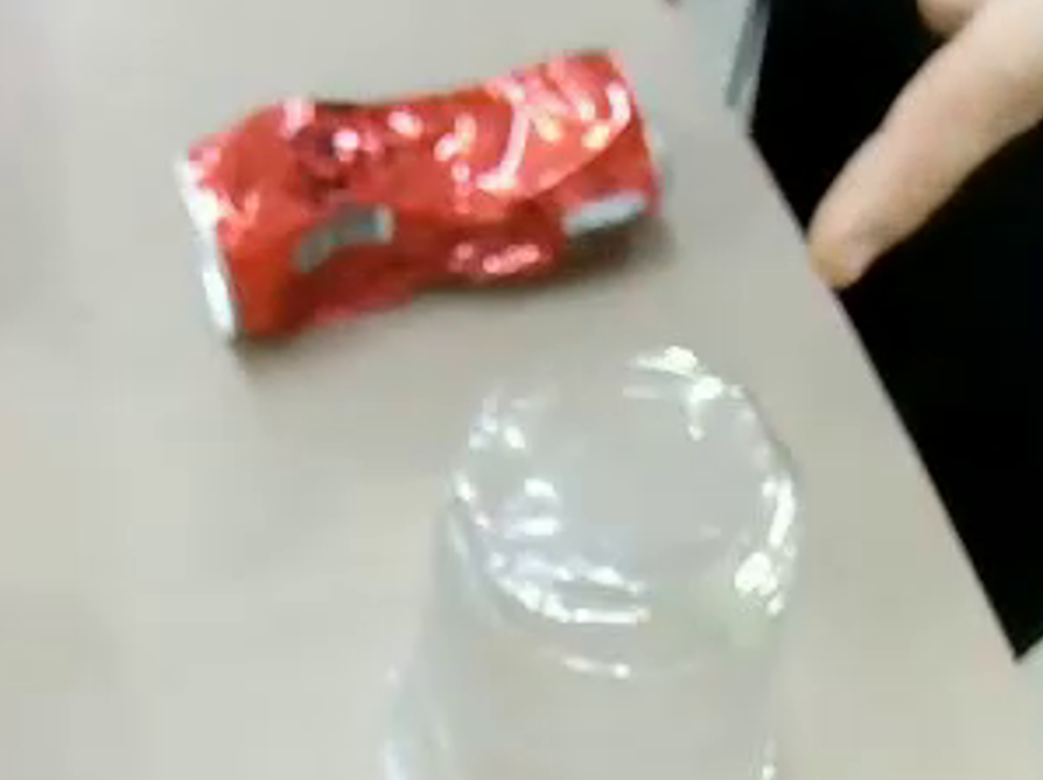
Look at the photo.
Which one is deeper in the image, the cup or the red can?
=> The red can
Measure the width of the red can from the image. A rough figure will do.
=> 52 millimetres
